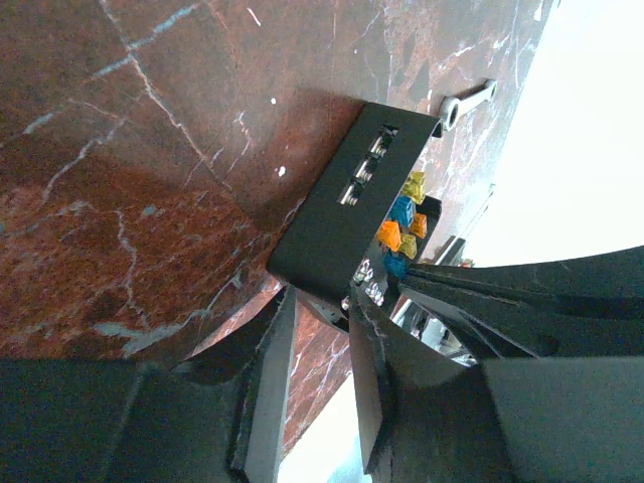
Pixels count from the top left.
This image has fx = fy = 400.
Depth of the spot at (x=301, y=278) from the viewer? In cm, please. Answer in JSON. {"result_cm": 13.9}
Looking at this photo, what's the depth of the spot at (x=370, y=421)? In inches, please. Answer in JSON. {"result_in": 3.3}
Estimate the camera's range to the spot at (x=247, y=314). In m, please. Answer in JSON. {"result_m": 0.149}
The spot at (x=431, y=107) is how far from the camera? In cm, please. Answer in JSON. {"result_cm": 24.3}
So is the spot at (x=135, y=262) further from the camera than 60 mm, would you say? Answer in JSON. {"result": true}
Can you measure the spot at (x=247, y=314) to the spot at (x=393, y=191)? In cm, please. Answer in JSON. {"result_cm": 7.1}
